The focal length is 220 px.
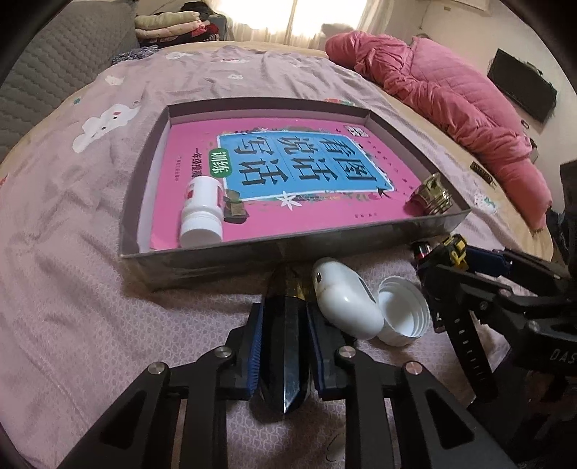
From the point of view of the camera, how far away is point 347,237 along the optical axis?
5.19 inches

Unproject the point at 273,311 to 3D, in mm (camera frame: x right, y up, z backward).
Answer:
(-7, -32, -115)

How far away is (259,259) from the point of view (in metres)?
0.125

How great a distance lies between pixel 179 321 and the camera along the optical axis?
0.368 feet

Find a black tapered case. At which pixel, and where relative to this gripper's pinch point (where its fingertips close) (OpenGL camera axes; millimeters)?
(285, 346), offset (0, -10, 32)

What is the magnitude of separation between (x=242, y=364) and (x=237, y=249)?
57 millimetres

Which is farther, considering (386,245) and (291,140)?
(291,140)

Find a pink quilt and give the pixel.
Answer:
(451, 90)

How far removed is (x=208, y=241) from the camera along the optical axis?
118 millimetres

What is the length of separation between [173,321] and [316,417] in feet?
0.315

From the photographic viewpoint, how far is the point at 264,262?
12.9cm

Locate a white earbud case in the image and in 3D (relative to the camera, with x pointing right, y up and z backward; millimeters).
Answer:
(346,310), at (30, -29, -105)

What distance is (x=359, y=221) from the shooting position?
0.171m

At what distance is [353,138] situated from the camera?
10.38 inches

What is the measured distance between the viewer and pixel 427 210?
181mm

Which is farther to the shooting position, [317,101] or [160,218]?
[317,101]

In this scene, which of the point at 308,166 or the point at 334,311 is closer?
the point at 334,311

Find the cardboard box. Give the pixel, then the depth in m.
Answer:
[289,250], 0.126 m

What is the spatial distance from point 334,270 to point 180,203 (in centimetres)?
12.0

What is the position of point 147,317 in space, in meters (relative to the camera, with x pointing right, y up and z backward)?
(-0.081, -0.038, -0.106)

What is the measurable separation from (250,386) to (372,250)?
13.5cm
